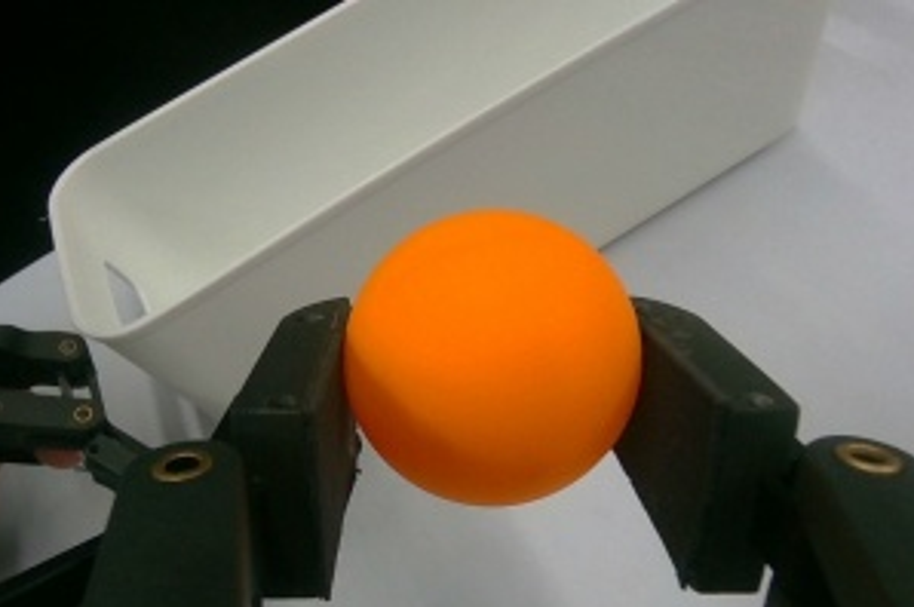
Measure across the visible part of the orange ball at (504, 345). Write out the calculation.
True size ≈ 4.2 cm
Edge pixels: (388, 462), (596, 254)
Size in pixels = √((596 - 388)² + (462 - 254)²) = 294 px
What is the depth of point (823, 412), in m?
0.22
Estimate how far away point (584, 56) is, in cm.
19.5
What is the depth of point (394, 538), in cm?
23.7
